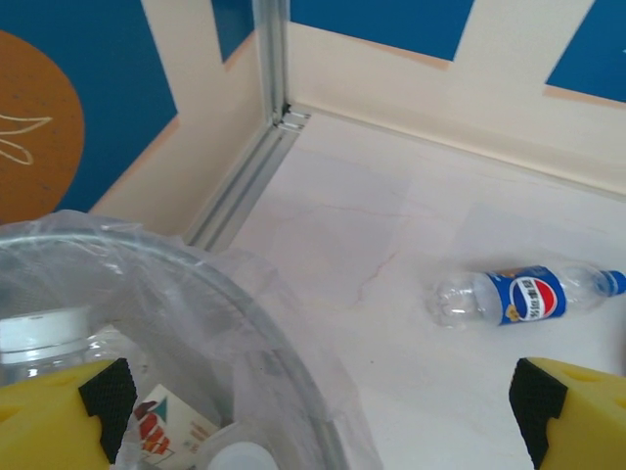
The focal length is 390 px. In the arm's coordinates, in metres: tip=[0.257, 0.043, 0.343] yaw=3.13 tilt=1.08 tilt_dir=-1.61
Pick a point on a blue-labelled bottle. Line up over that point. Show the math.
Blue-labelled bottle: pixel (533, 293)
Going straight down, the gripper lands at: (311, 424)
Gap right in the picture ≈ 0.248 m
Gap up in the picture ≈ 0.167 m
Picture right, in the arm's axes = (cos(yaw), sin(yaw)) = (cos(3.13), sin(3.13)) = (-1.000, 0.012)
Picture up, in the arm's axes = (-sin(yaw), cos(yaw)) = (-0.012, -1.000)
Move = gap right × picture right + gap up × picture up = 0.248 × (-1.000, 0.012) + 0.167 × (-0.012, -1.000) = (-0.250, -0.164) m
Target = tip + move = (0.257, 0.043) + (-0.250, -0.164) = (0.007, -0.121) m
Distance to move = √((-0.250)² + (-0.164)²) = 0.299 m
Already lined up (within 0.02 m)? 0.299 ≥ 0.02, so no
